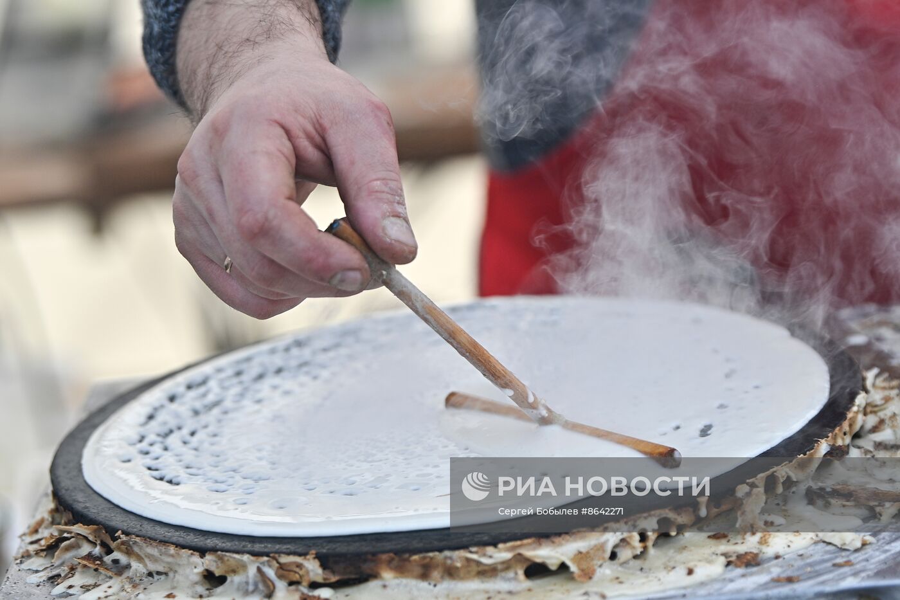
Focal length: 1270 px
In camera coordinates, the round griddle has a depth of fifty-two centimetres.
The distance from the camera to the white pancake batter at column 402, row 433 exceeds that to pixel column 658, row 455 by nine centimetres.
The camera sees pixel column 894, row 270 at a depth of eighty-two centimetres.
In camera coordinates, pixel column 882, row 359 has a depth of sixty-eight centimetres.
